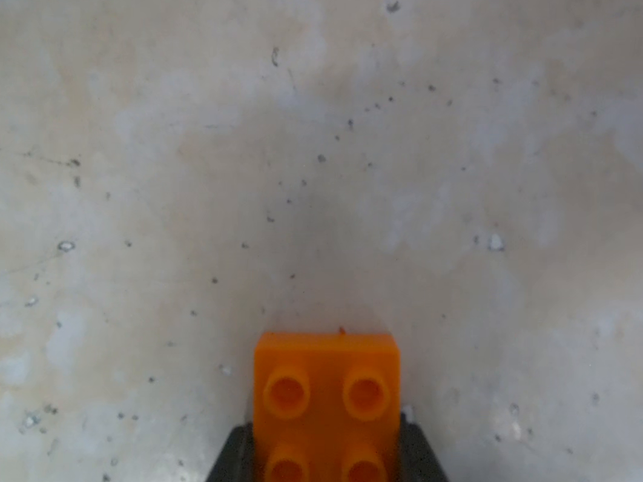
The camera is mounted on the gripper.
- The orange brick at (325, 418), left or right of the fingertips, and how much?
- 2 mm right
